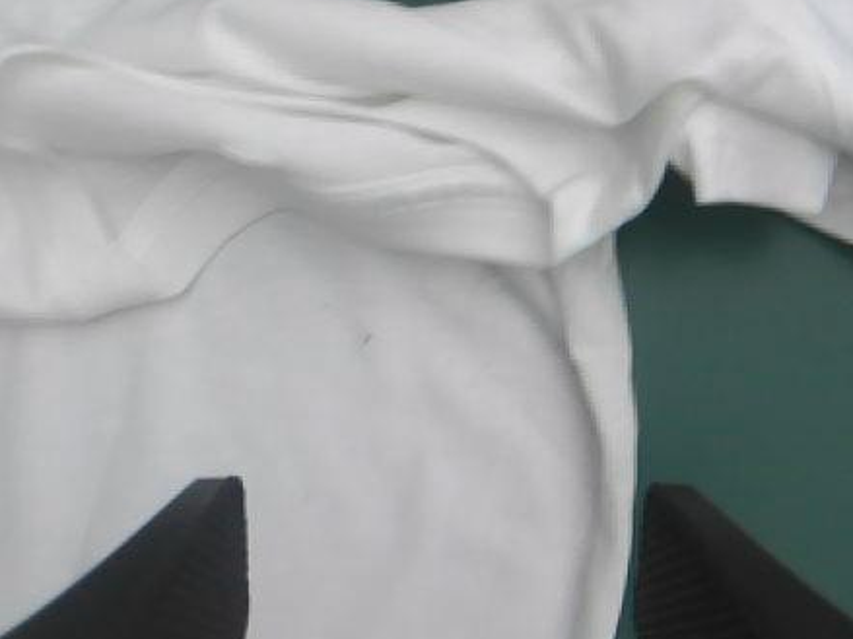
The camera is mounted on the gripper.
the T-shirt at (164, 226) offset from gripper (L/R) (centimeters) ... 8.4 to the left
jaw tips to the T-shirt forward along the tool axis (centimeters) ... 18.1
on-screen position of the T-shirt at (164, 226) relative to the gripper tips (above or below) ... above
